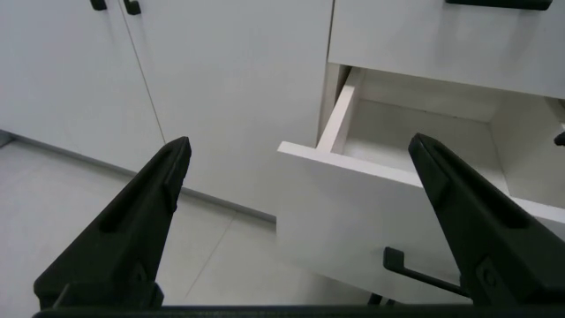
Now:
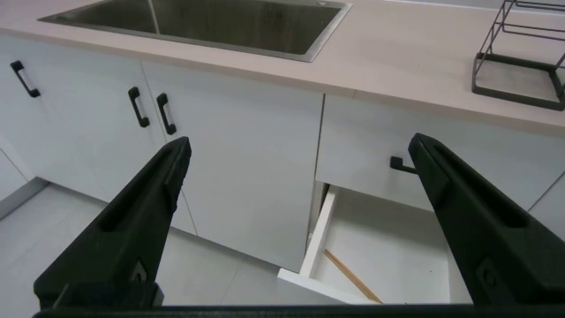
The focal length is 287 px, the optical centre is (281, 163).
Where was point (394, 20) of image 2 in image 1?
out of view
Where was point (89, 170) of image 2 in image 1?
[48, 106]
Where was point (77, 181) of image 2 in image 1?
[37, 126]
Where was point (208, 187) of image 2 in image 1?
[187, 103]
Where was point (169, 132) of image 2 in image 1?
[132, 14]
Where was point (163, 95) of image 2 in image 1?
out of view
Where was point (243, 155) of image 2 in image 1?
[228, 35]
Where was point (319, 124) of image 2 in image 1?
out of view
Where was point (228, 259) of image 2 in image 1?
[216, 216]
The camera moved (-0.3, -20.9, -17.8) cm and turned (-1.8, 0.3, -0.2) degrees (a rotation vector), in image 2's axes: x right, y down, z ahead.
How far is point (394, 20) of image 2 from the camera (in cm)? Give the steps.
Same point in image 1: out of view, so can't triangulate
Depth: about 72.8 cm
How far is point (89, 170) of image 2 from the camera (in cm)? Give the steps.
Same point in image 1: (48, 106)
Lens distortion: small
Without the rotation = (48, 106) rotated by (1.8, -0.3, 0.2) degrees = (44, 95)
Parallax in y = 95 - 170 = -75 px
Pixels from centre = 95 - 163 = -68 px
Depth = (focal length * move down - pixels from centre * move ahead) / parallax = (287 * (-20.9) - (-68) * (-17.8)) / (-75) = (-5998.3 - 1210.4) / (-75) = -7208.7 / (-75) = 96.1 cm
